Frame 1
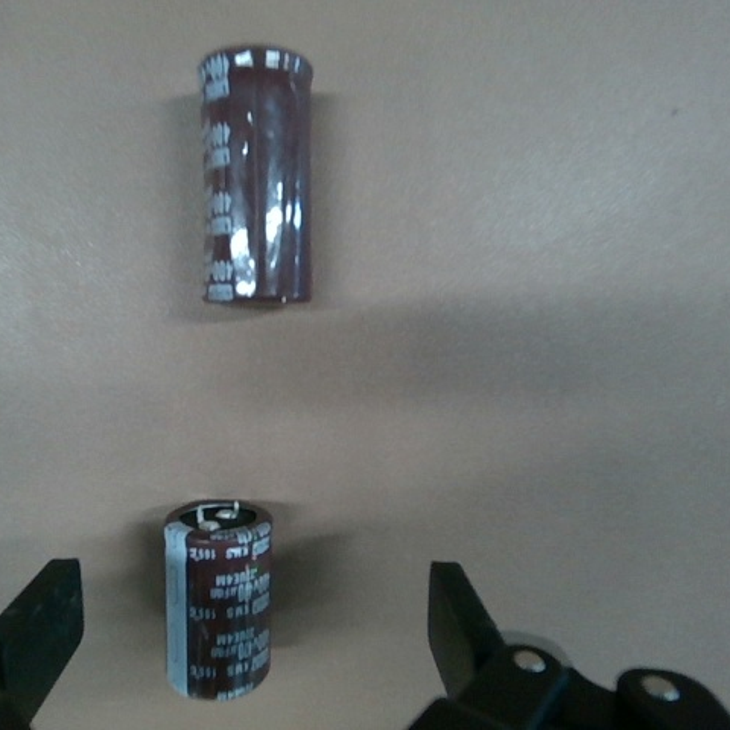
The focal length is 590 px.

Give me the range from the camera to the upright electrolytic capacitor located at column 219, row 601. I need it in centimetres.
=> 15 cm.
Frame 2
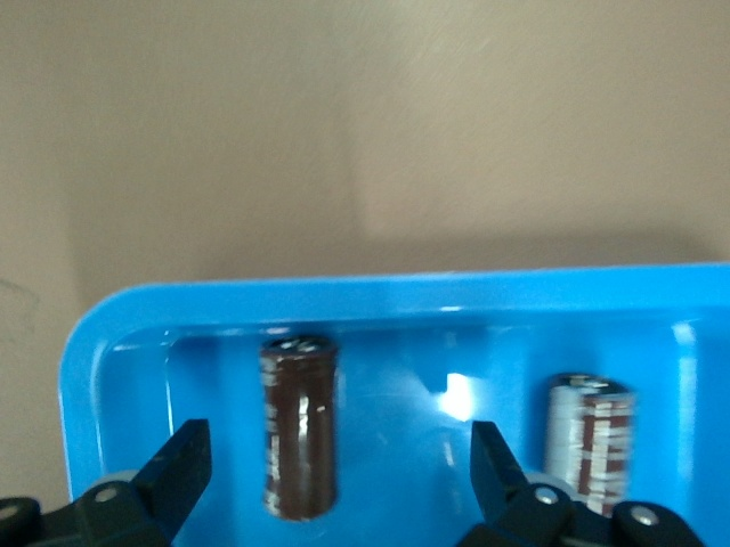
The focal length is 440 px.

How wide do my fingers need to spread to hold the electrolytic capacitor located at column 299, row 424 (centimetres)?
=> 2 cm.
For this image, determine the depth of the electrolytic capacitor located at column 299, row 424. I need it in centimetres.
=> 15 cm.
